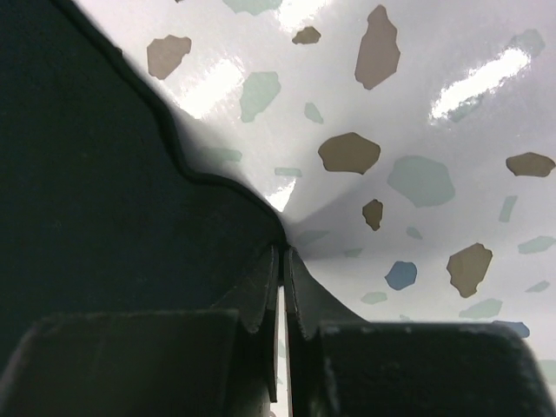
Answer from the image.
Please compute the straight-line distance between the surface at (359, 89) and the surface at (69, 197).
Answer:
5.6 inches
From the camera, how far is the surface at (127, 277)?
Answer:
Estimated at 7.1 inches.
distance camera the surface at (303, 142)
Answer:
I'd estimate 4.9 inches.
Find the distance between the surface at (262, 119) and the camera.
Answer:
Its depth is about 4.9 inches.
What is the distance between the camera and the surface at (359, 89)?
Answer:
Estimated at 4.3 inches.
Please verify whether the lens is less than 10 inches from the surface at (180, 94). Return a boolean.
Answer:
true
